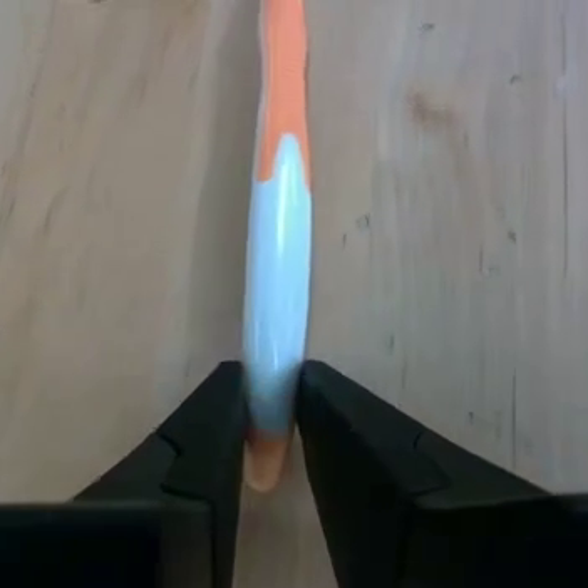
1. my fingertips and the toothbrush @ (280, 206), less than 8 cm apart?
Yes.
